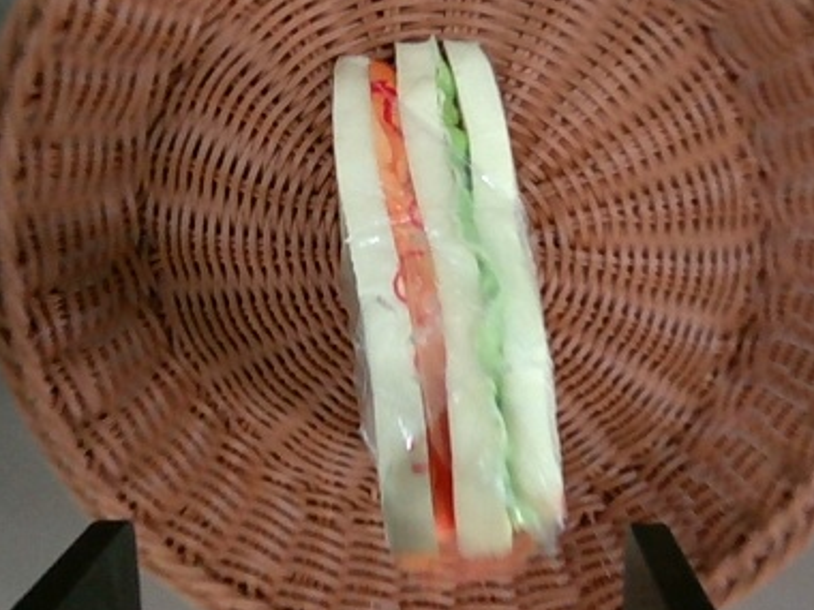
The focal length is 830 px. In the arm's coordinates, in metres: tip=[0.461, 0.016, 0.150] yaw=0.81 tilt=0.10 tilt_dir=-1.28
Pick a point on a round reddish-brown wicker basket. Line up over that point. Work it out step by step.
Round reddish-brown wicker basket: pixel (189, 195)
Where the gripper would land: (406, 441)
Offset right in the image ≈ -0.083 m
Offset up in the image ≈ 0.045 m
Image right, in the arm's axes = (cos(yaw), sin(yaw)) = (cos(0.81), sin(0.81)) = (0.689, 0.724)
Image up, in the arm's axes = (-sin(yaw), cos(yaw)) = (-0.724, 0.689)
Move = offset right × image right + offset up × image up = -0.083 × (0.689, 0.724) + 0.045 × (-0.724, 0.689) = (-0.090, -0.029) m
Goal = tip + move = (0.461, 0.016) + (-0.090, -0.029) = (0.371, -0.013) m
Distance to move = √((-0.090)² + (-0.029)²) = 0.095 m
Lined up to begin with (within 0.02 m)? 0.095 ≥ 0.02, so no
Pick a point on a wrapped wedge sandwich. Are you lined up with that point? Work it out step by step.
Wrapped wedge sandwich: pixel (444, 307)
Where the gripper would land: (406, 441)
Offset right in the image ≈ 0.009 m
Offset up in the image ≈ 0.029 m
Image right, in the arm's axes = (cos(yaw), sin(yaw)) = (cos(0.81), sin(0.81)) = (0.689, 0.724)
Image up, in the arm's axes = (-sin(yaw), cos(yaw)) = (-0.724, 0.689)
Move = offset right × image right + offset up × image up = 0.009 × (0.689, 0.724) + 0.029 × (-0.724, 0.689) = (-0.015, 0.026) m
Goal = tip + move = (0.461, 0.016) + (-0.015, 0.026) = (0.446, 0.042) m
Distance to move = √((-0.015)² + 0.026²) = 0.030 m
Lined up (within 0.02 m)? 0.030 ≥ 0.02, so no
